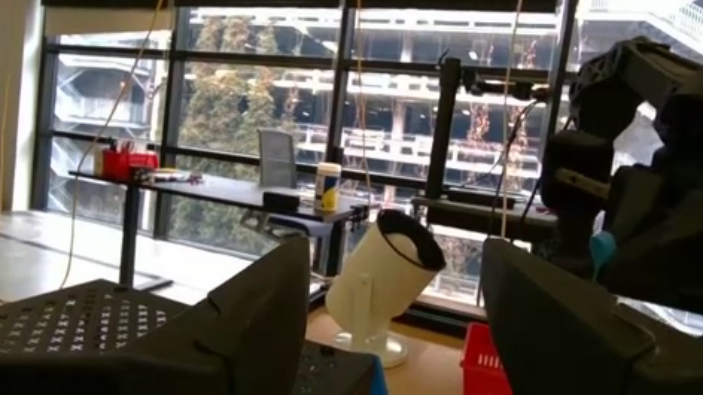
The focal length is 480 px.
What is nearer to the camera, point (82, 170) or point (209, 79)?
point (82, 170)

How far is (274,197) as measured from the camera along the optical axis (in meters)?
2.20

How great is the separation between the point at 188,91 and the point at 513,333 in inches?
151.04

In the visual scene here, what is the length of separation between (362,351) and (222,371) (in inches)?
24.18

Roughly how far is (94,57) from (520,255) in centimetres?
444.8

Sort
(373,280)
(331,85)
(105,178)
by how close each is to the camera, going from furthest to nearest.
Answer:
1. (331,85)
2. (105,178)
3. (373,280)

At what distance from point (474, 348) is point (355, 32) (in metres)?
2.88

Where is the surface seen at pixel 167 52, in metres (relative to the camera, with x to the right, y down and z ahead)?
(-1.405, -1.105, 3.623)

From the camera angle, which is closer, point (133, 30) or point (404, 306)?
point (404, 306)

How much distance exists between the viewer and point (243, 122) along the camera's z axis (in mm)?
3494

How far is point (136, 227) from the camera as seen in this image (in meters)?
2.87

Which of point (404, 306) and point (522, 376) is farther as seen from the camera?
point (404, 306)

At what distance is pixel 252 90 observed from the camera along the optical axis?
11.307 ft

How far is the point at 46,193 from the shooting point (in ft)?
13.59

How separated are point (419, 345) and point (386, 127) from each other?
255.3 centimetres

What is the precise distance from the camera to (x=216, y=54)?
350.8 cm

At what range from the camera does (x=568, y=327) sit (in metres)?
0.07

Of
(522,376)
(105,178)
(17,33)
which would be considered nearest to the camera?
(522,376)

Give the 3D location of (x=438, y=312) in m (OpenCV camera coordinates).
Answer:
(0.146, 0.192, 0.818)

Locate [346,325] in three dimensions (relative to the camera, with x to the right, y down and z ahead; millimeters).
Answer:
(-7, 169, 648)

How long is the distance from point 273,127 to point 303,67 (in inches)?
18.55

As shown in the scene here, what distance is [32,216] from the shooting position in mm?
4183

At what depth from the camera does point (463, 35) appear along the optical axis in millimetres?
2949
